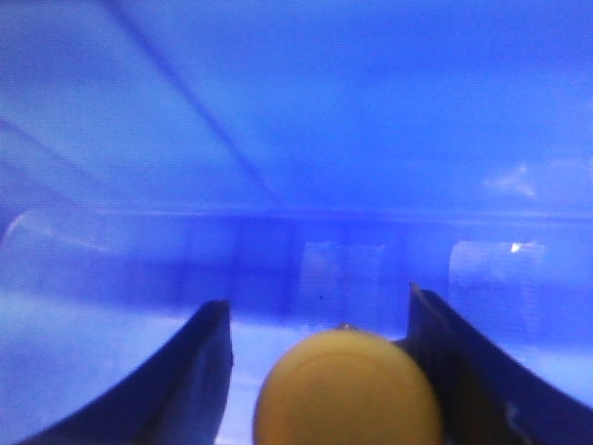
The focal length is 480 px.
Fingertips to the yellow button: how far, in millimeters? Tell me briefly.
Distance from the fingertips to the yellow button: 23 mm.
